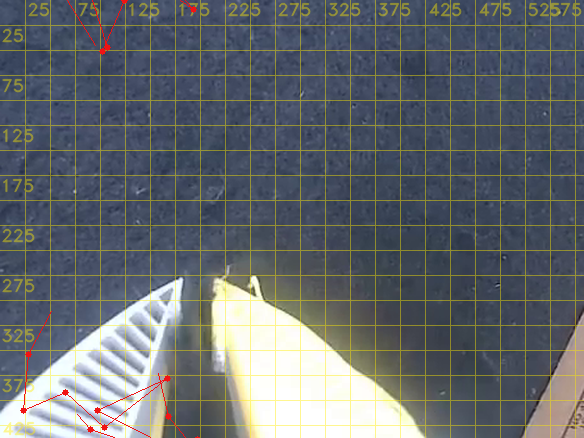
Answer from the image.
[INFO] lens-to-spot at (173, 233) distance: 0.165 m
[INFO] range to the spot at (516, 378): 0.194 m
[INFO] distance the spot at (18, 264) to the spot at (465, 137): 0.150 m
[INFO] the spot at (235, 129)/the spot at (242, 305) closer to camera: The spot at (242, 305)
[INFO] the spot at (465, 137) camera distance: 0.207 m
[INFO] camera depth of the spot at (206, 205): 0.170 m
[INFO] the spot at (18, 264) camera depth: 0.150 m
